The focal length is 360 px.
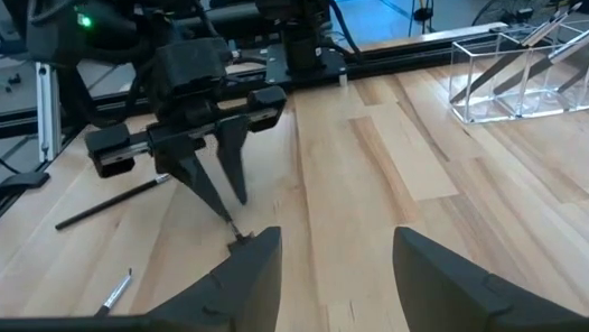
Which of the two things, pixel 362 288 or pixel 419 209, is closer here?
pixel 362 288

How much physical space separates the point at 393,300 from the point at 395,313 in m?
0.011

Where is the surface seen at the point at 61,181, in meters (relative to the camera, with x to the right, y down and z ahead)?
(-0.285, 0.019, 0.449)

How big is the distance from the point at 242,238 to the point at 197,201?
0.082 metres

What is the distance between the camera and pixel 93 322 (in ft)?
0.114

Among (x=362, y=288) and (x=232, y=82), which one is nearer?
(x=362, y=288)

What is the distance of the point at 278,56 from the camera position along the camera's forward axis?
2.132ft

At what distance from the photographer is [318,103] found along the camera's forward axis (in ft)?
1.700

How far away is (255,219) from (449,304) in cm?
26.9

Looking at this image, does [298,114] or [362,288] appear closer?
[362,288]

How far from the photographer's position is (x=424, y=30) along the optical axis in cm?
119.6

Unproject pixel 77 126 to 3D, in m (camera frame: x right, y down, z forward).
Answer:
(-0.340, -0.062, 0.580)

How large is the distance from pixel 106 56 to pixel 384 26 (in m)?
3.377

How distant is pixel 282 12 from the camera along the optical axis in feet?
1.661

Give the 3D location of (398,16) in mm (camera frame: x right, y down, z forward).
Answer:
(1012, -1452, 3544)

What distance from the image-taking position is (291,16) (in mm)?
507

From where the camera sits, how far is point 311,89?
569 millimetres

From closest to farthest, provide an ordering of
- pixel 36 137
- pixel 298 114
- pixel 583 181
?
pixel 583 181 → pixel 298 114 → pixel 36 137

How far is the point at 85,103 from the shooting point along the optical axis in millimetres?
579

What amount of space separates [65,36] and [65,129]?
1.078 feet

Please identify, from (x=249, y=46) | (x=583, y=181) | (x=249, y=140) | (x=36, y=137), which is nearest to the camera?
(x=583, y=181)

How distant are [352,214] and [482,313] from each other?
257mm

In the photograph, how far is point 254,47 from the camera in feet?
2.975
